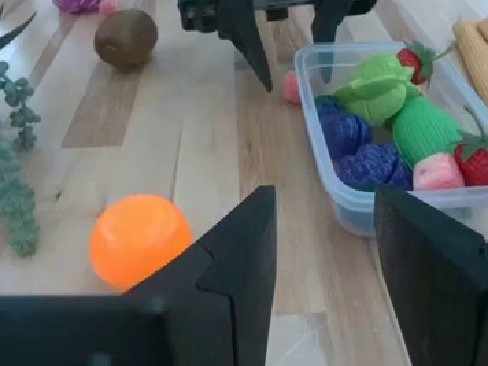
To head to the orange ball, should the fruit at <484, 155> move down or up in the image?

Down

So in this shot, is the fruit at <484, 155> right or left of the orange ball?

Right

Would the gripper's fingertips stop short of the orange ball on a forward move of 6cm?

Yes

